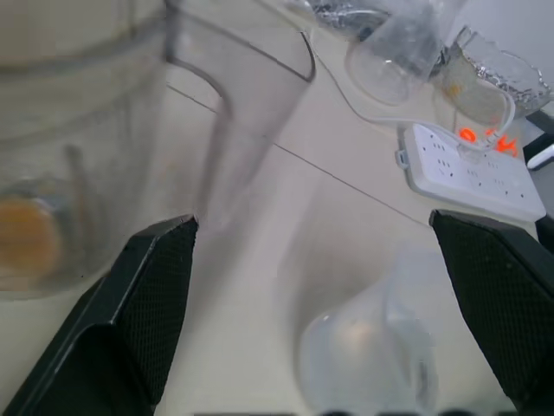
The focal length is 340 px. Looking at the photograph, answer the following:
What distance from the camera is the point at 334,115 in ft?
1.335

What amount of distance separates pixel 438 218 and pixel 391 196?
0.285 m

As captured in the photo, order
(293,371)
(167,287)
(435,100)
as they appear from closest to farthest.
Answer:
1. (167,287)
2. (293,371)
3. (435,100)

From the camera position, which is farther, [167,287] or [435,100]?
[435,100]

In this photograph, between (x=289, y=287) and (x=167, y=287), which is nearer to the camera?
(x=167, y=287)

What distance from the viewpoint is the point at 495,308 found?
71 mm

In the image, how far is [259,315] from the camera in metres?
0.238

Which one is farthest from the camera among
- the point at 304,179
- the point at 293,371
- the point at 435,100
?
the point at 435,100

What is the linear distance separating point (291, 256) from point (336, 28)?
35.9cm

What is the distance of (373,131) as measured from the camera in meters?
0.421

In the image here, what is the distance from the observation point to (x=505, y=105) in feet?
1.637

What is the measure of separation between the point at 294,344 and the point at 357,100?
320 millimetres

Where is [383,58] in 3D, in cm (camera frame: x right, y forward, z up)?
(14.5, 45.6, 19.8)

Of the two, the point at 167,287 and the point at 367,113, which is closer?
the point at 167,287

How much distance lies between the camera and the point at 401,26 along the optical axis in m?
0.407

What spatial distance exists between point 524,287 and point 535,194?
494 mm

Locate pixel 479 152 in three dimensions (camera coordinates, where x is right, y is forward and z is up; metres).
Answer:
(0.272, 0.450, 0.071)

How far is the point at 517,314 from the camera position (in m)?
0.065

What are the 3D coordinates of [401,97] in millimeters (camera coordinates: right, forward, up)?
(179, 482, 154)

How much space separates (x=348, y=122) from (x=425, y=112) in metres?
0.149

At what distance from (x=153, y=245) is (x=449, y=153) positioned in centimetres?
42.7

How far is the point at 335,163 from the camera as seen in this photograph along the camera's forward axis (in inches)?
14.31

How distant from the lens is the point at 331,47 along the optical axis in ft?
1.584
